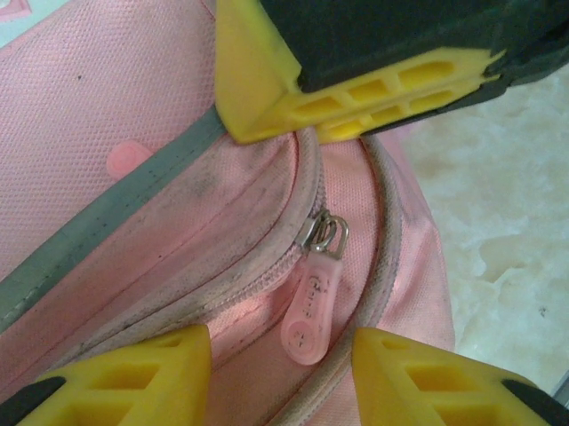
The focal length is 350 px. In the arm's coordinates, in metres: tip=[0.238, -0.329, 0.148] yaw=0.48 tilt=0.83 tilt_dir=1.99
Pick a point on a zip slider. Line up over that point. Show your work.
Zip slider: pixel (307, 323)
Where the gripper would land: (281, 343)
Error right in the picture: about 0.007 m
Error up in the picture: about 0.004 m
Picture right, in the arm's axes = (cos(yaw), sin(yaw)) = (cos(0.48), sin(0.48)) = (0.887, 0.462)
Picture up, in the arm's axes = (-sin(yaw), cos(yaw)) = (-0.462, 0.887)
Move = error right * picture right + error up * picture up = 0.007 * (0.887, 0.462) + 0.004 * (-0.462, 0.887) = (0.004, 0.007) m
New position = tip + move = (0.238, -0.329) + (0.004, 0.007) = (0.242, -0.322) m
Distance to move = sqrt(0.004^2 + 0.007^2) = 0.008 m
Already lined up (within 0.02 m)? 0.008 < 0.02, so yes
